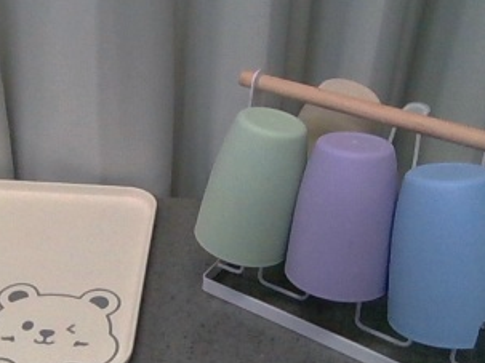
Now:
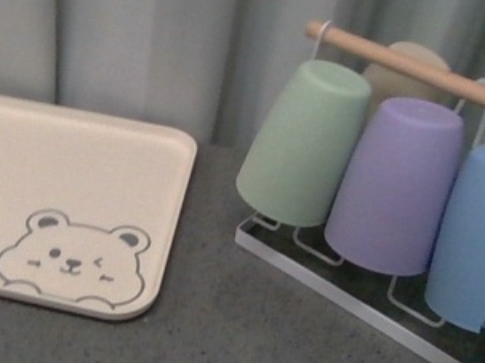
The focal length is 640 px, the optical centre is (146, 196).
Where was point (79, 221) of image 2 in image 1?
[48, 291]
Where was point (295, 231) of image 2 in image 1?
[259, 271]
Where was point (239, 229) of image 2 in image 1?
[205, 277]
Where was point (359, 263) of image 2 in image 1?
[321, 295]
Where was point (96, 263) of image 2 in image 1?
[69, 329]
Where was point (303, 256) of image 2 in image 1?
[270, 295]
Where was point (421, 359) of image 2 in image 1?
out of view
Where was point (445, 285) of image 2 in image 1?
[405, 305]
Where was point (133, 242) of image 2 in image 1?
[103, 304]
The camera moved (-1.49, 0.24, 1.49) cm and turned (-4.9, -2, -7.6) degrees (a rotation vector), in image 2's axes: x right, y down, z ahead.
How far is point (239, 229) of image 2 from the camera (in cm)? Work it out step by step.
Match in image 1: (205, 277)
Lens distortion: small
Corrected for the turn = (205, 277) rotated by (4.9, 2, 7.6) degrees = (219, 231)
Parallax in x = 219 - 239 = -20 px
Pixels from centre = 219 - 146 = 73 px
Depth = (focal length * move right - pixels from centre * move ahead) / parallax = (640 * (-1.49) - 73 * 1.49) / (-20) = (-953.6 - 108.77) / (-20) = -1062.37 / (-20) = 53.1 cm
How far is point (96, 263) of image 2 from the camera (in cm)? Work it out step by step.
Match in image 1: (69, 329)
Lens distortion: small
Corrected for the turn = (69, 329) rotated by (4.9, 2, 7.6) degrees = (79, 263)
Parallax in x = 79 - 96 = -17 px
Pixels from centre = 79 - 146 = -67 px
Depth = (focal length * move right - pixels from centre * move ahead) / parallax = (640 * (-1.49) - (-67) * 1.49) / (-17) = (-953.6 - (-99.83)) / (-17) = -853.77 / (-17) = 50.2 cm
